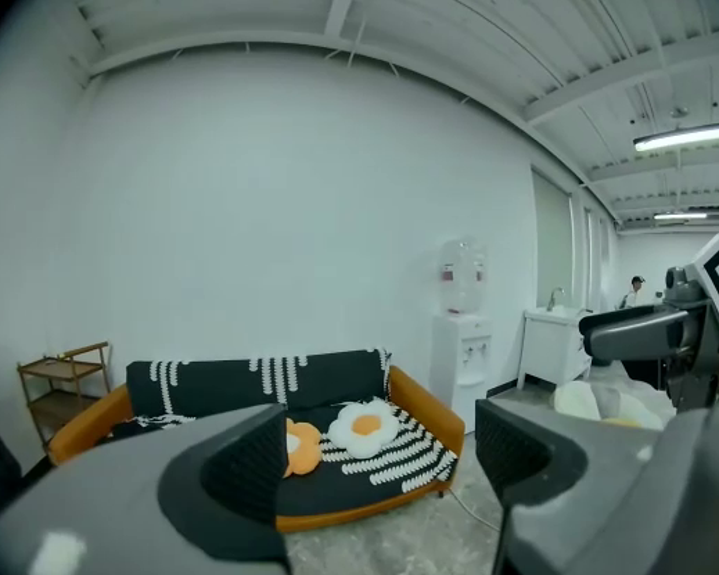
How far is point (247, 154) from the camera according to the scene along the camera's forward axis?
1018 mm

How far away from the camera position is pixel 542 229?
5.849 ft

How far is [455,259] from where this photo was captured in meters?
1.163

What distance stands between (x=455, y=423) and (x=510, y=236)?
5.324 ft

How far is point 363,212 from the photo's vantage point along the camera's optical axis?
3.912 feet

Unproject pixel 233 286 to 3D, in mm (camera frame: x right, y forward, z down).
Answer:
(-660, 1024, -14)

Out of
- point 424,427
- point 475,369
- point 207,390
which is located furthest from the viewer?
point 475,369

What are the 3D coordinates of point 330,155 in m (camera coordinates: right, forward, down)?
(-0.184, 1.136, -0.778)

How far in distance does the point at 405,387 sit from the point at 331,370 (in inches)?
15.87

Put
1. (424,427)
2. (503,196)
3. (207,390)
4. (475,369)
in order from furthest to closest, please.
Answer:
(503,196), (475,369), (207,390), (424,427)

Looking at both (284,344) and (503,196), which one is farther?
(503,196)

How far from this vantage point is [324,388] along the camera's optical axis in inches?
40.98

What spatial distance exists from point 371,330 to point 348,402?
1.421 ft

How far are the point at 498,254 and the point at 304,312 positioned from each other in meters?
1.529

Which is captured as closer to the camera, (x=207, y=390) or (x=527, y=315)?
(x=207, y=390)

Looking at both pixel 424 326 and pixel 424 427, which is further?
pixel 424 326

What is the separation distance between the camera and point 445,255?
1245mm

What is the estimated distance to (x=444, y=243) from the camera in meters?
1.332

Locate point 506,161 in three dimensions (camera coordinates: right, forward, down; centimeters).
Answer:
(132.6, 151.3, -121.1)

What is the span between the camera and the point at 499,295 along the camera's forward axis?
1499 mm

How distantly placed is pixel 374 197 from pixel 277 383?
1174 mm

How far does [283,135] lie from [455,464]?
180.7 cm

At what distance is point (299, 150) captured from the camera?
3.580 ft
